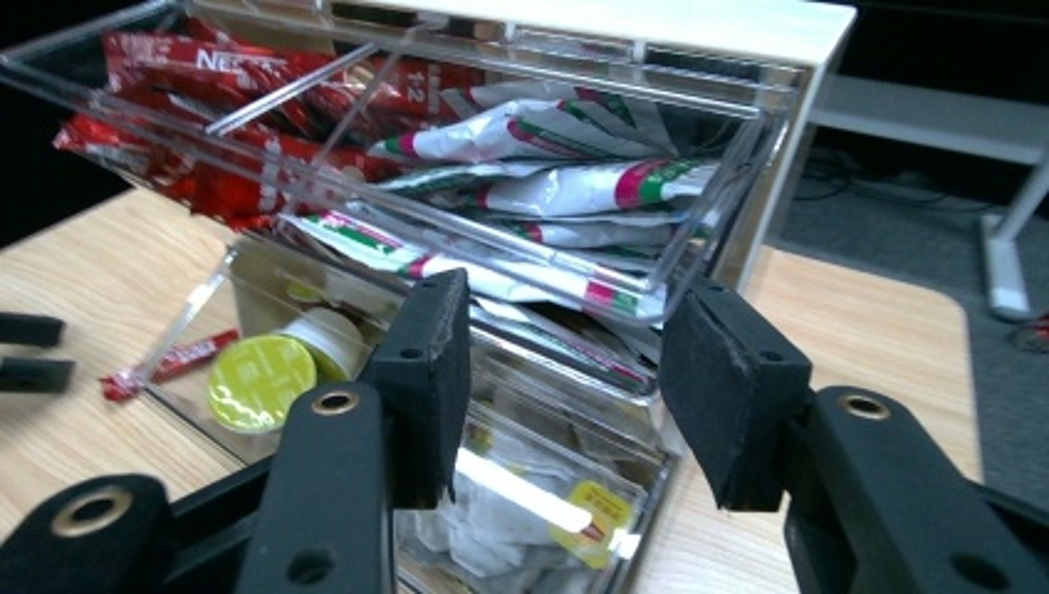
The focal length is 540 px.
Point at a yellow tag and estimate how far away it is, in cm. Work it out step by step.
Position in the image: (587, 543)
Edge pixels: (574, 555), (608, 492)
Apparent size = sqrt((608 - 574)^2 + (555 - 492)^2) = 72 px
Actual size: about 3.0 cm
Depth = focal length * actual size / apparent size = 540 * 3.0 / 72 = 22.5 cm
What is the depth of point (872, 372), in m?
0.380
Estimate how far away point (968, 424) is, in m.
0.346
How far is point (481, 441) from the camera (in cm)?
25.2
